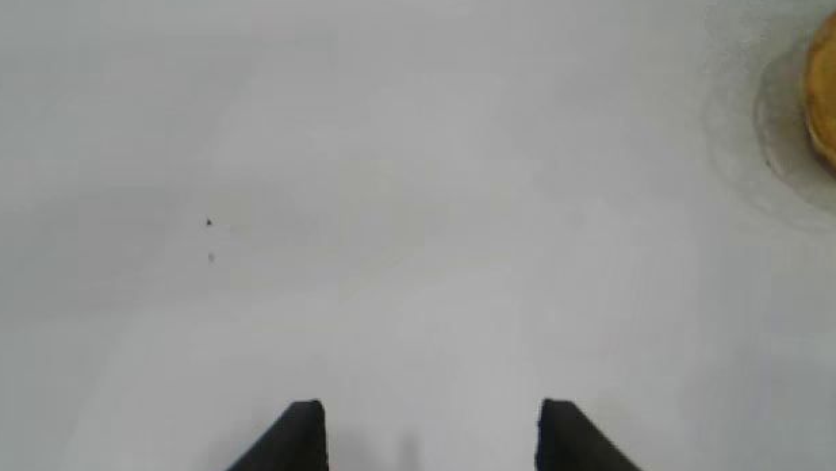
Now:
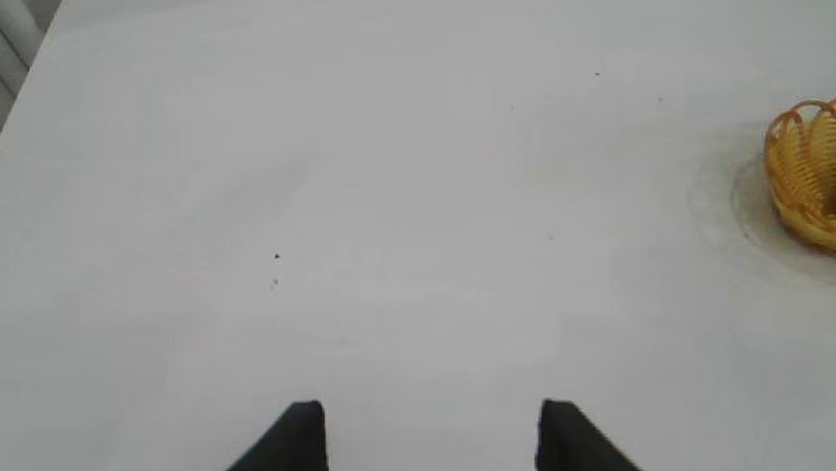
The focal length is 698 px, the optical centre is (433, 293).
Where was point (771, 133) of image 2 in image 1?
[819, 38]
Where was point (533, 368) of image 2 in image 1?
[520, 346]
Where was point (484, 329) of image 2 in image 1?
[467, 300]
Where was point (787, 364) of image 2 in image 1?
[795, 330]
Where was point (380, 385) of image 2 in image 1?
[355, 373]
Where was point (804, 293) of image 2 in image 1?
[824, 238]
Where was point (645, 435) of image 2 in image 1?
[637, 419]
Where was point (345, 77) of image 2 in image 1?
out of view
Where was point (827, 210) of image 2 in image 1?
out of view
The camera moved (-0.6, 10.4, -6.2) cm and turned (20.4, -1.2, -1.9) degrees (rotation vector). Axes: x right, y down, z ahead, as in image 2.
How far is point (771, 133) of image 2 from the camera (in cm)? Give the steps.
Match in image 1: (819, 38)
Lens distortion: small
Corrected for the turn = (819, 38) rotated by (-20.4, 1.2, 1.9) degrees = (819, 308)
Disparity in y = 308 - 133 = 175 px
Pixels from centre = 308 - 293 = 15 px
Depth = (focal length * move down - pixels from centre * move ahead) / disparity = (698 * 10.4 - 15 * (-6.2)) / 175 = (7259.2 - (-93)) / 175 = 7352.2 / 175 = 42.0 cm
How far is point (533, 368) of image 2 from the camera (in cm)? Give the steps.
Match in image 1: (520, 346)
Lens distortion: small
Corrected for the turn = (520, 346) rotated by (-20.4, 1.2, 1.9) degrees = (538, 619)
Disparity in y = 619 - 368 = 251 px
Pixels from centre = 619 - 293 = 326 px
Depth = (focal length * move down - pixels from centre * move ahead) / disparity = (698 * 10.4 - 326 * (-6.2)) / 251 = (7259.2 - (-2021.2)) / 251 = 9280.4 / 251 = 37.0 cm
